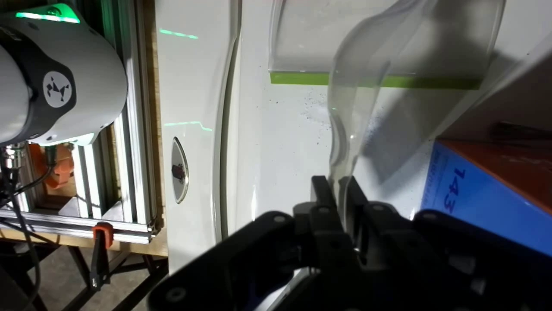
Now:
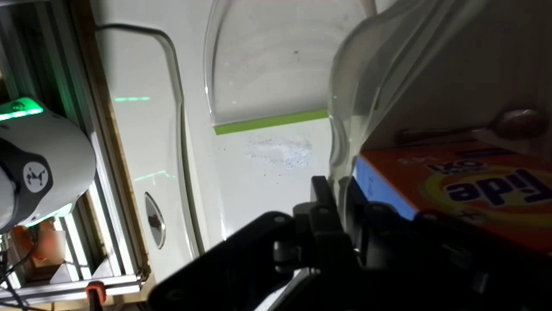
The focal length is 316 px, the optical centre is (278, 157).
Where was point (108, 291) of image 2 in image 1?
[115, 236]
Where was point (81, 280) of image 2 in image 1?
[90, 218]
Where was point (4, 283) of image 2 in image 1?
[10, 202]
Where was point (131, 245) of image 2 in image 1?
[148, 194]
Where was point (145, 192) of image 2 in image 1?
[175, 138]
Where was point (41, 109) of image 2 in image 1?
[78, 21]
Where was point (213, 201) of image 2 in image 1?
[249, 162]
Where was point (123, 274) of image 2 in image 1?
[134, 222]
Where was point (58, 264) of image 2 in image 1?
[69, 196]
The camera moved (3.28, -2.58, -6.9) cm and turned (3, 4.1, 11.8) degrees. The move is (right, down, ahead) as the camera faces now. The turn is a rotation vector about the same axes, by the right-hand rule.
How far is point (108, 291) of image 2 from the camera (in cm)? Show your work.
Match in image 1: (115, 236)
Lens distortion: small
Without the rotation = (115, 236) rotated by (-3, -4.1, -11.8) degrees = (105, 293)
Shift in x = 105 - 108 = -3 px, too small to triangulate
Depth ≈ 56.1 cm
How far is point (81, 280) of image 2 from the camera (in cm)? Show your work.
Match in image 1: (90, 218)
Lens distortion: small
Without the rotation = (90, 218) rotated by (-3, -4.1, -11.8) degrees = (75, 281)
Shift in x = 75 - 81 = -6 px, too small to triangulate
Depth ≈ 54.7 cm
